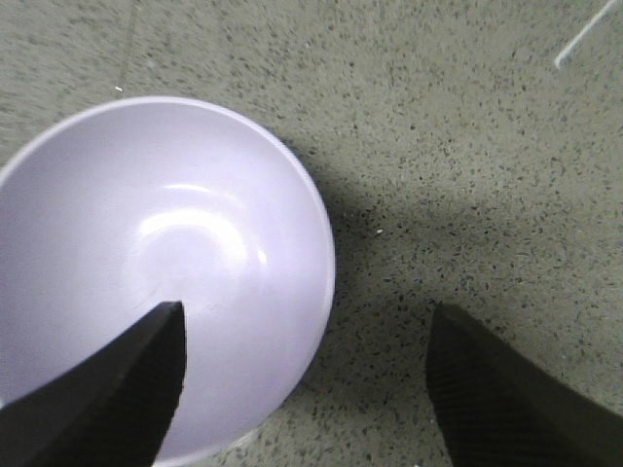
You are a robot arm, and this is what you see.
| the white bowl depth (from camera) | 221 millimetres |
